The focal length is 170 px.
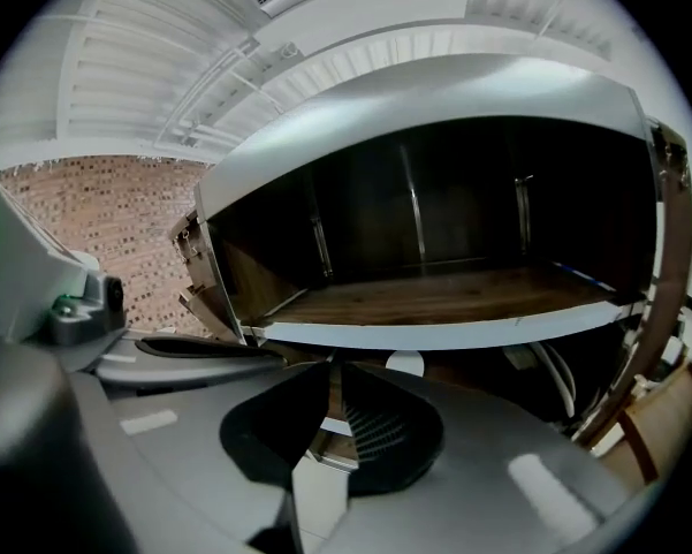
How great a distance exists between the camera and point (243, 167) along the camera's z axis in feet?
0.630

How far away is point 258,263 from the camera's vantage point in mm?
385

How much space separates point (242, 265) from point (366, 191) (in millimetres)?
451

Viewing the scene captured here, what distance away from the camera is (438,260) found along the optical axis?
546 millimetres

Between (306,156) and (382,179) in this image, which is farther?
(382,179)

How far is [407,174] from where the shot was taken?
49.7 centimetres

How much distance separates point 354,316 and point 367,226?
38.7 cm

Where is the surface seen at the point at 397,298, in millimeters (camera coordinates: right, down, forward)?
(102, 43, 334)

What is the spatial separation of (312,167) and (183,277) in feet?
7.581

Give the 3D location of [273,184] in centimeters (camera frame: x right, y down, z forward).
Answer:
(-9.4, -12.2, 20.2)

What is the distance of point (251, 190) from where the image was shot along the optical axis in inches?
7.88

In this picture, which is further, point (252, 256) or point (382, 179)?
point (382, 179)

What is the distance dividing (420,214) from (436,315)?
1.284 ft

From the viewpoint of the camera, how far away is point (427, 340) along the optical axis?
0.213 meters

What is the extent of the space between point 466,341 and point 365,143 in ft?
0.841

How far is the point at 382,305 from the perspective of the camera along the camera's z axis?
0.319 metres

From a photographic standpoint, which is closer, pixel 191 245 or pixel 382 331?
pixel 382 331

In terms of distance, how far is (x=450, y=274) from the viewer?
404 mm

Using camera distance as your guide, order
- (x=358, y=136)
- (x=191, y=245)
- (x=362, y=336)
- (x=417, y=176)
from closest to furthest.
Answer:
(x=358, y=136) < (x=362, y=336) < (x=191, y=245) < (x=417, y=176)

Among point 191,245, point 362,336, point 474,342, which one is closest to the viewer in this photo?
point 474,342

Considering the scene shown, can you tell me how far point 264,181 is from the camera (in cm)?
19.0

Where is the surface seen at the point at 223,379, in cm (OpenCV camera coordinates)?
(-5.5, 4.7, 6.2)

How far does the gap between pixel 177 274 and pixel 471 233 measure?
2.531 metres
